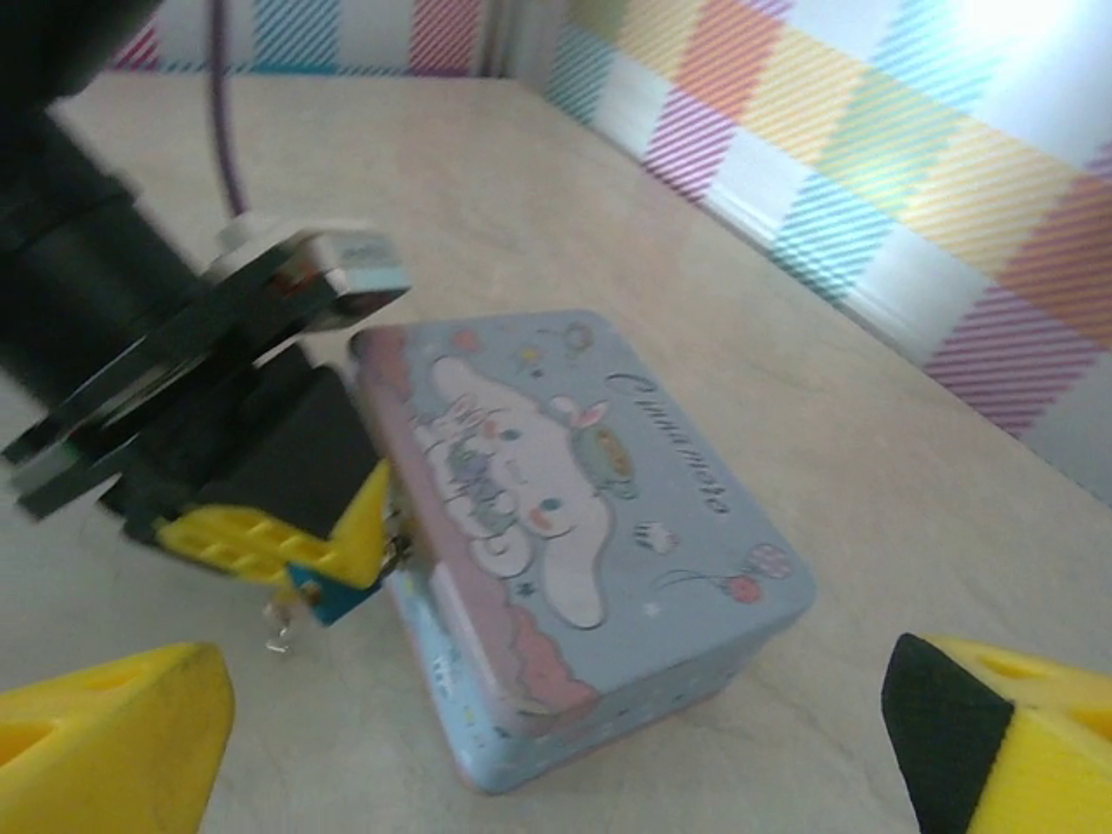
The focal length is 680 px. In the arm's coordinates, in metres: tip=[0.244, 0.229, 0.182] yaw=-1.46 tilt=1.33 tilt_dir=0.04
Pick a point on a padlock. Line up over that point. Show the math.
Padlock: pixel (339, 591)
Going straight down, the gripper lands: below the picture
Offset right in the picture: about -0.040 m
Offset up in the picture: about 0.083 m
Picture right, in the arm's axes = (cos(yaw), sin(yaw)) = (cos(-1.46), sin(-1.46)) = (0.111, -0.994)
Picture up, in the arm's axes = (-sin(yaw), cos(yaw)) = (0.994, 0.111)
Move = offset right * picture right + offset up * picture up = -0.040 * (0.111, -0.994) + 0.083 * (0.994, 0.111) = (0.078, 0.049) m
Target = tip + move = (0.244, 0.229) + (0.078, 0.049) = (0.322, 0.278) m
Length of the move = sqrt(0.078^2 + 0.049^2) = 0.092 m
Lined up already (within 0.02 m)? 0.092 >= 0.02, so no
